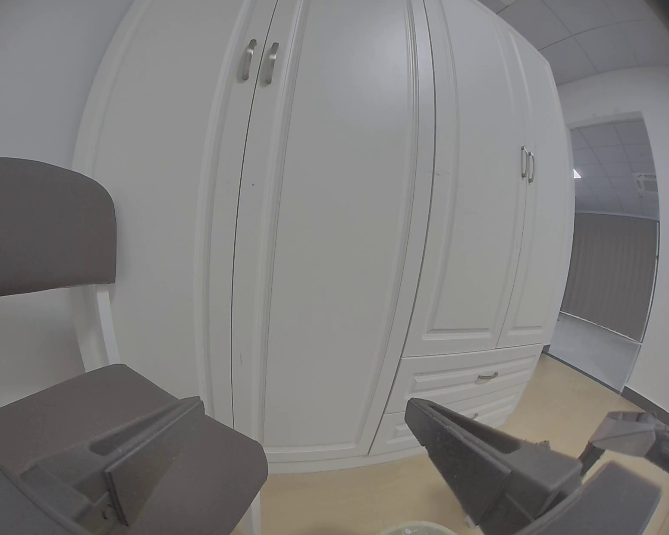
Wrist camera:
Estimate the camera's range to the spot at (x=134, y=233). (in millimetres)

Close to 325 millimetres.

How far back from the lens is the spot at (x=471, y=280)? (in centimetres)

Close to 55.5 centimetres.

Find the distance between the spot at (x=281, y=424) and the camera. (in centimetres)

Around 46.3 centimetres.

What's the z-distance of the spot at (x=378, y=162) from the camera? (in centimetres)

Roughly 44.0 centimetres.

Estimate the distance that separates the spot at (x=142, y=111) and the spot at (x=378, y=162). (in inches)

They're about 19.3 inches apart.

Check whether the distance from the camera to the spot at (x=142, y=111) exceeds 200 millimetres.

yes

